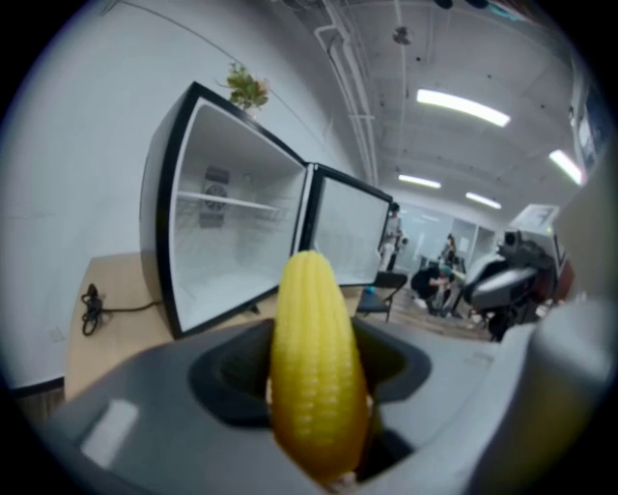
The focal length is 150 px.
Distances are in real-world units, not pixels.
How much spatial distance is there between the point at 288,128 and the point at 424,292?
3.448m

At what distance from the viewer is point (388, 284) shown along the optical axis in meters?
1.098

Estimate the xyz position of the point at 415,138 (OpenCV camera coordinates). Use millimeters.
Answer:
(2437, -2530, 2479)

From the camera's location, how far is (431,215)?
383.0 cm

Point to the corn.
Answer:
(317, 367)

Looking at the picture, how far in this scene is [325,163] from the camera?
6.924ft

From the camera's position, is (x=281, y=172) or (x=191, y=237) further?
(x=281, y=172)

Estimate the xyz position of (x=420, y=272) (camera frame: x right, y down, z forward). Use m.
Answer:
(2.337, 0.530, 2.658)

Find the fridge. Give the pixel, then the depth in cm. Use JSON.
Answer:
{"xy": [232, 242], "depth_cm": 51.2}

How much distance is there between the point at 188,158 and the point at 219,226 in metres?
0.235

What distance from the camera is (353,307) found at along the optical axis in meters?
0.531

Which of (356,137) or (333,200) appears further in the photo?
(356,137)

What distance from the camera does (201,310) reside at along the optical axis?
0.271 metres

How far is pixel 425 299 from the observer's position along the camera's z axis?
91.10 inches

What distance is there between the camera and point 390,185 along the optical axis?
4.368 metres

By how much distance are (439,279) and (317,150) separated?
3.152 metres

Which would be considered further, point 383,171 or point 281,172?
point 383,171

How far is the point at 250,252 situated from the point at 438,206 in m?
5.506

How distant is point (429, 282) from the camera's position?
2395 mm
